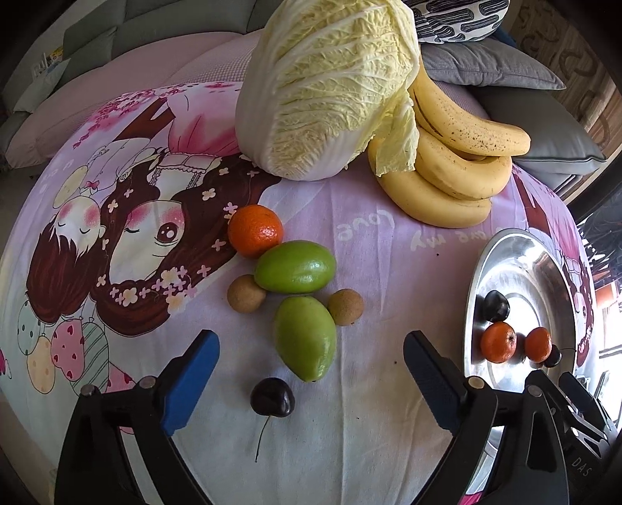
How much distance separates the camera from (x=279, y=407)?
12.7cm

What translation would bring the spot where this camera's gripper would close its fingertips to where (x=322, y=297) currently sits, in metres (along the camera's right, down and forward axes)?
(0.009, -0.013, 0.039)

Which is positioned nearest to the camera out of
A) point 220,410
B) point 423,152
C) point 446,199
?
point 220,410

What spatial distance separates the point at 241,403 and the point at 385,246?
0.163 metres

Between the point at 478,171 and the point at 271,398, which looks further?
the point at 478,171

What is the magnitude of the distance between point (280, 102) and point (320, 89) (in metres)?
0.027

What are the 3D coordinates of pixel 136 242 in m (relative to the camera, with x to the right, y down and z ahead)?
(-0.153, -0.022, 0.170)

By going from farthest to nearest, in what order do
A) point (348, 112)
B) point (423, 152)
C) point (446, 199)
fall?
1. point (446, 199)
2. point (423, 152)
3. point (348, 112)

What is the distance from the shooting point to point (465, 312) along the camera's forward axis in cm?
14.4

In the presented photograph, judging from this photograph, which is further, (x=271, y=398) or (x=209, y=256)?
(x=209, y=256)

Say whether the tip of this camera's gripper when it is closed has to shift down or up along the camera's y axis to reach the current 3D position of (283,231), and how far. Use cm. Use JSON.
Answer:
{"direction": "up", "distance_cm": 6.3}

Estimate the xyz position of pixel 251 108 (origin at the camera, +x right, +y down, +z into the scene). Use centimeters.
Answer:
(-3.9, -10.6, 13.0)

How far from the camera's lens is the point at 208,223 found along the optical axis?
0.182 m

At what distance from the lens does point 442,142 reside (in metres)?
0.161

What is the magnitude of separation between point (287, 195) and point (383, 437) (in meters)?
0.210

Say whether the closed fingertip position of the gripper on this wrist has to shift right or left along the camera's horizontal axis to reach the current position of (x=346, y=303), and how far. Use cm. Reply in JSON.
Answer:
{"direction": "right", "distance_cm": 2.4}

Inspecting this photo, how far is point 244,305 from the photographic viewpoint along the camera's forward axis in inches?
5.89

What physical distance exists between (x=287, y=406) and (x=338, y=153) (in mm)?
170

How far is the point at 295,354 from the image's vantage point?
0.130 metres

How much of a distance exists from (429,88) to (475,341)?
211 mm

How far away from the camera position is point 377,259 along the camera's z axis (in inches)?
7.26

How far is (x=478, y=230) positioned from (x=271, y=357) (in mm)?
244

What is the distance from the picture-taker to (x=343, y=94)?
0.336 ft

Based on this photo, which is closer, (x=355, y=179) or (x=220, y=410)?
(x=220, y=410)

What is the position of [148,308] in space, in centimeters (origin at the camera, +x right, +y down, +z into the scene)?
(-12.6, 3.2, 15.3)

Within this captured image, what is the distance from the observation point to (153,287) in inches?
6.27

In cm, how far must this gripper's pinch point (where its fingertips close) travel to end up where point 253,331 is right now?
4.8
